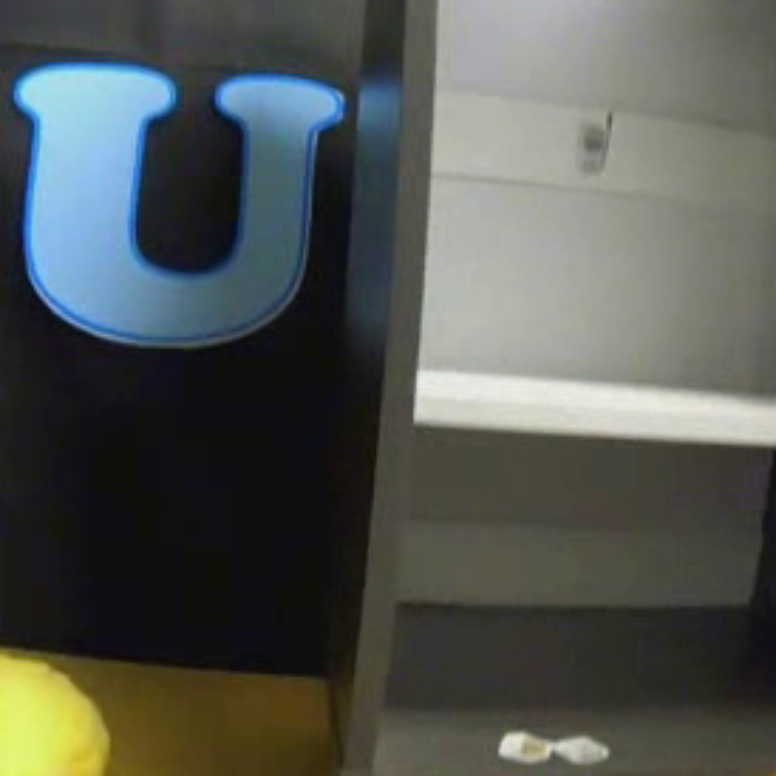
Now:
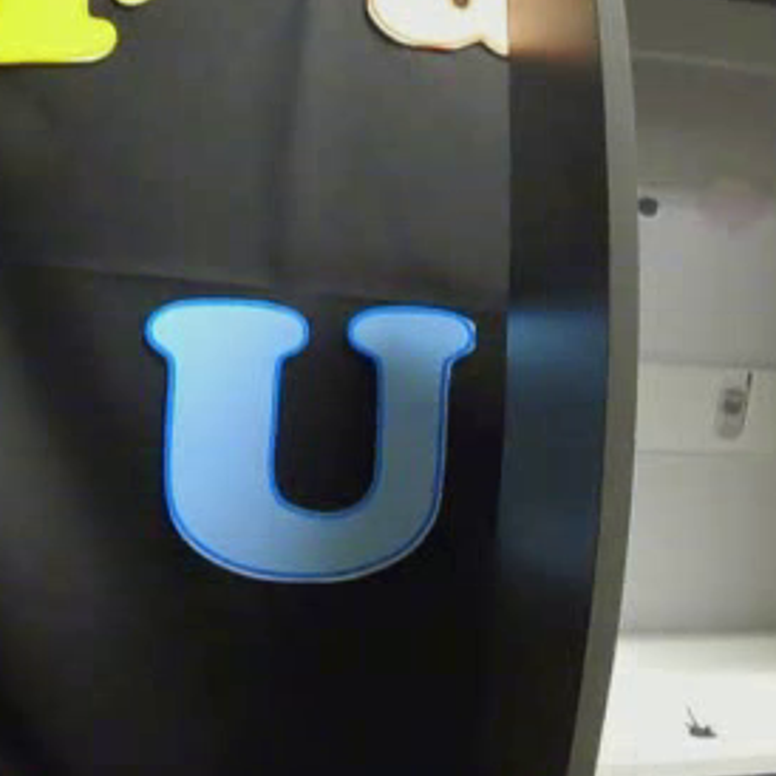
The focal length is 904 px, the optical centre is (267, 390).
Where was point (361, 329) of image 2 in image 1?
[228, 96]
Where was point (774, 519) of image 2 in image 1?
[646, 266]
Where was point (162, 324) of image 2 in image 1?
[33, 86]
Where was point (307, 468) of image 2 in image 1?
[169, 229]
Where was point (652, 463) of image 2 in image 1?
[507, 198]
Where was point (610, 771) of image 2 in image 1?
[429, 393]
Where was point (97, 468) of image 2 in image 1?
out of view
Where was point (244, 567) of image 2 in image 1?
[103, 329]
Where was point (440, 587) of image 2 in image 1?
[300, 357]
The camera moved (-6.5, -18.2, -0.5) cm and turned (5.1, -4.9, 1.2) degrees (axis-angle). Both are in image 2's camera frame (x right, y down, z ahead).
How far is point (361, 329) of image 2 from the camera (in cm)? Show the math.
Match in image 1: (228, 96)
Lens distortion: too large to triangulate
Depth ≈ 87.4 cm
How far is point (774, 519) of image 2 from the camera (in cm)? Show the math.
Match in image 1: (646, 266)
Lens distortion: too large to triangulate
Depth ≈ 67.3 cm
